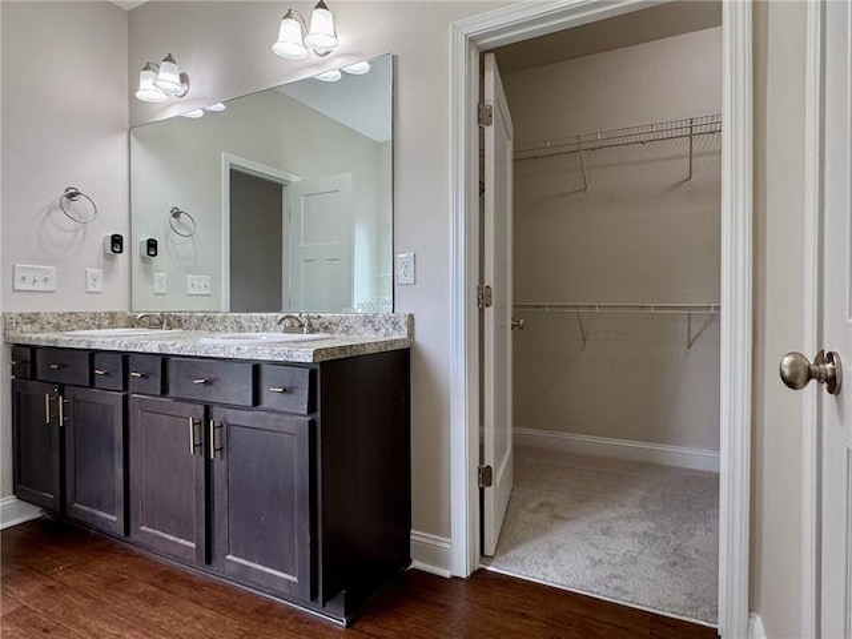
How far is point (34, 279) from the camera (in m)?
2.295
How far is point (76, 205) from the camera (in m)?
2.455
